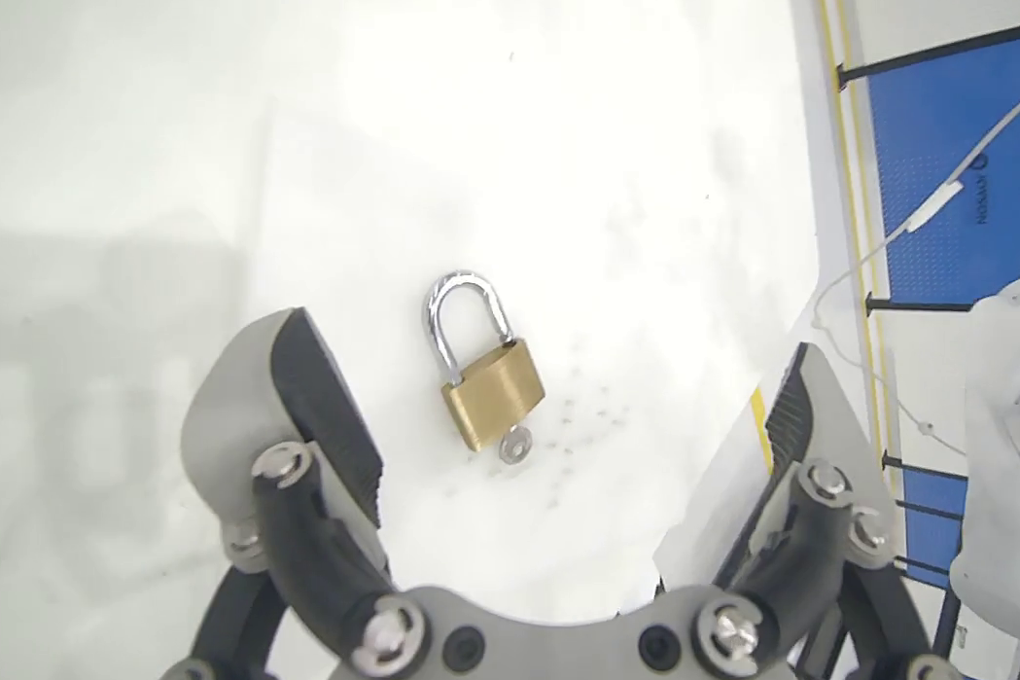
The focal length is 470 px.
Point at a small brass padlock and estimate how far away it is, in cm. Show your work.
Position in the image: (490, 396)
Endpoints: (443, 277), (511, 430)
Span in pixels = √((511 − 443)² + (430 − 277)²) = 167 px
Real span ≈ 7.6 cm
Depth = focal length × real span / span in pixels = 470 × 7.6 / 167 = 21.4 cm
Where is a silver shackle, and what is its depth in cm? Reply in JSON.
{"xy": [464, 278], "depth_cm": 20.4}
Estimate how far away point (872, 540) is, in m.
0.079
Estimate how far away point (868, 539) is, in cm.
7.9
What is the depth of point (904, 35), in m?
2.060
